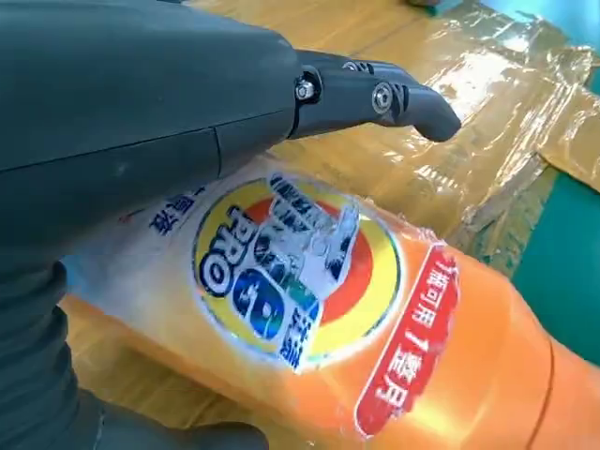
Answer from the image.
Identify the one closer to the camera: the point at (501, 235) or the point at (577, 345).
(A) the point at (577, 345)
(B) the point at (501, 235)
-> A
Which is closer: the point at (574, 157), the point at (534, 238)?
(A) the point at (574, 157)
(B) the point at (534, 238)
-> B
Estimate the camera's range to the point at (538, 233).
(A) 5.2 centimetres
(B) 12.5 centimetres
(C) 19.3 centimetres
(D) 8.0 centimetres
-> C
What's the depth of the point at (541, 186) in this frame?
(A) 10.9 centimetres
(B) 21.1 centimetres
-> B
